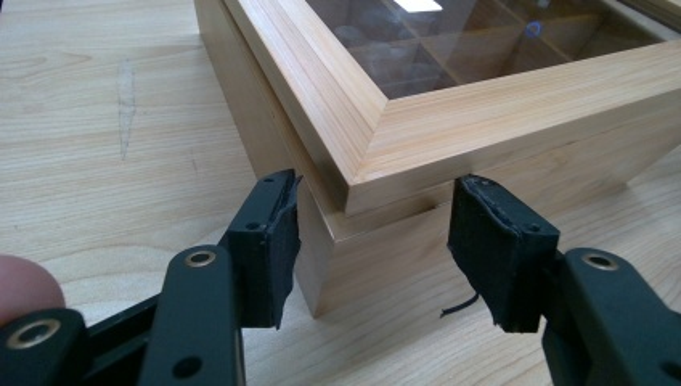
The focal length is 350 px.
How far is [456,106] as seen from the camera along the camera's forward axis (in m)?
0.098

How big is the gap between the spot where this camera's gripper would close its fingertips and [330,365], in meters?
0.073

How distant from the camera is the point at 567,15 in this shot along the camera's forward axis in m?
0.231

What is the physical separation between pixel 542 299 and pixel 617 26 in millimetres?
222

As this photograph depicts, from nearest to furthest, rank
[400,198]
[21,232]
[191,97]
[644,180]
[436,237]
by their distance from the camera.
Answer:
[400,198], [436,237], [21,232], [191,97], [644,180]

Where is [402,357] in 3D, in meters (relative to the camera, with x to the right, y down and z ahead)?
(0.027, 0.071, 0.150)

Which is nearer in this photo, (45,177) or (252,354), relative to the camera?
(252,354)

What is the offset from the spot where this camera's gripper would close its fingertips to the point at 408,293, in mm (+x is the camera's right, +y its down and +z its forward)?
(23, 41, 54)

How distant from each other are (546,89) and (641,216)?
17.5 cm

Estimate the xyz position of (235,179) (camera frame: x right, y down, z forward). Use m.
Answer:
(-0.057, -0.008, 0.189)

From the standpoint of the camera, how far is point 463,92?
10.3 centimetres

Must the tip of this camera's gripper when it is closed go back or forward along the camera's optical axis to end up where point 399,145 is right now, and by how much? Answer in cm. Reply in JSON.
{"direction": "back", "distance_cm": 2.7}

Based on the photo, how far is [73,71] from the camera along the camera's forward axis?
0.218 meters

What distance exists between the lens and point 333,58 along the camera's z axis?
0.105 meters

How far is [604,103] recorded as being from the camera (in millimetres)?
110

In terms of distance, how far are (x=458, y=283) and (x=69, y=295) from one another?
0.174 meters

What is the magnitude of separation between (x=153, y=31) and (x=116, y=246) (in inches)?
6.89

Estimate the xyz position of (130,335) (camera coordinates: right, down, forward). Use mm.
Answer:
(-40, 27, 66)

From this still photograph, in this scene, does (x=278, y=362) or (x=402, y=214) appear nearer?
(x=402, y=214)

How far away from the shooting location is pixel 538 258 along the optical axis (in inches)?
2.80

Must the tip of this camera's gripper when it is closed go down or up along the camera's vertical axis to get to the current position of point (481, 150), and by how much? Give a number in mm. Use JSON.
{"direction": "up", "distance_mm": 19}

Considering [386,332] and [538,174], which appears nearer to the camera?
[538,174]

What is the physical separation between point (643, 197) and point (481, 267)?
0.739 feet

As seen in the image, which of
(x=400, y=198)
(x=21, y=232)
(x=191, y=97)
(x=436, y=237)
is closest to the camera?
(x=400, y=198)

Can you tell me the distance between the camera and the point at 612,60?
13.8 cm

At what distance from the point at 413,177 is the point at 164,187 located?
0.143 m

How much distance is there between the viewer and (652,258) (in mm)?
204
